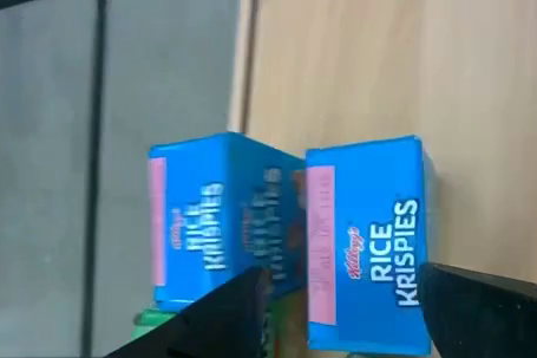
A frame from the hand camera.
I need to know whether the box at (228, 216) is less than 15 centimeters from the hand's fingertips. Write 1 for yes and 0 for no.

1

